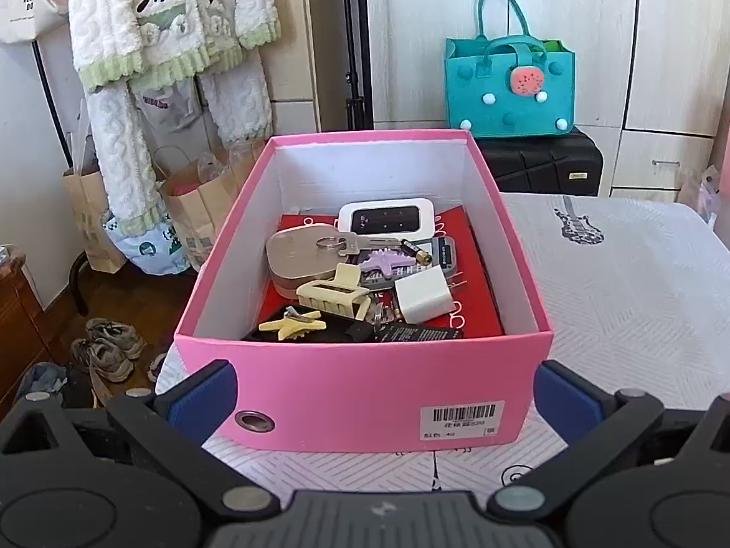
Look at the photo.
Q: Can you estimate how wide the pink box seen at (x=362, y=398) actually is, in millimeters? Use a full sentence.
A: The breadth of the pink box seen at (x=362, y=398) is about 215 mm.
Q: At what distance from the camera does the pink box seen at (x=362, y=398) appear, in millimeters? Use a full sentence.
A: The depth of the pink box seen at (x=362, y=398) is 261 mm.
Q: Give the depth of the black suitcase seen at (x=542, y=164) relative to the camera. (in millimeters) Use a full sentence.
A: The z-distance from the camera to the black suitcase seen at (x=542, y=164) is 1016 mm.
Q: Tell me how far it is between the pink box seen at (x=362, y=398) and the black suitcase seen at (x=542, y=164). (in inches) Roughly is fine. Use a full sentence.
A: distance from the pink box seen at (x=362, y=398) to the black suitcase seen at (x=542, y=164) is roughly 35 in
